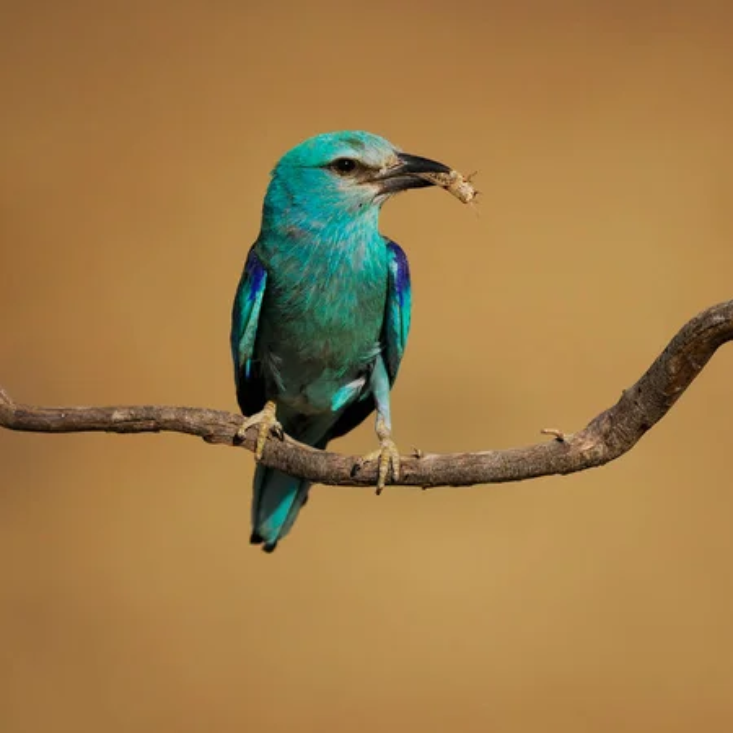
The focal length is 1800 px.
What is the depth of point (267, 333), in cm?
115.7
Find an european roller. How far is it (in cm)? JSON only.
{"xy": [323, 310], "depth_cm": 113.9}
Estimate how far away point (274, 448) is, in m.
1.083
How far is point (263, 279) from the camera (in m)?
1.140
